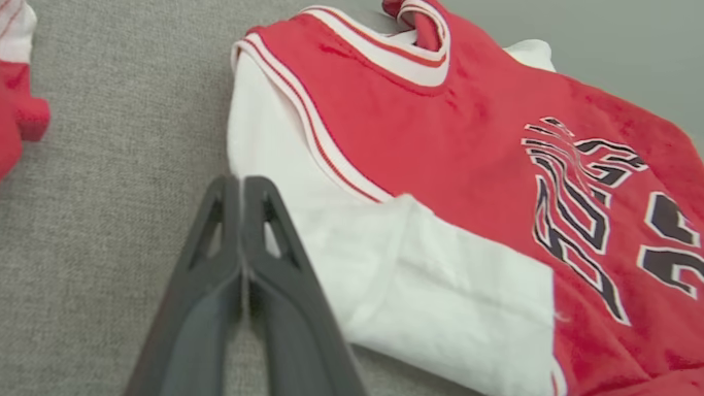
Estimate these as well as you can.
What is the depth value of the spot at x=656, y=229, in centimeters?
That's 29.1 cm.
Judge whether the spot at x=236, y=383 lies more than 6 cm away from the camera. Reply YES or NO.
YES
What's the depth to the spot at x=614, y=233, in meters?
0.276 m, roughly.
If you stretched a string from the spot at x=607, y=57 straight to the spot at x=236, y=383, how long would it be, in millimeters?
Somewhere around 871 mm.
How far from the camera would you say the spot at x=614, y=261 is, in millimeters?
Estimated at 259 mm.
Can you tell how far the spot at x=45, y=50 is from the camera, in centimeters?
16.1 cm from the camera.
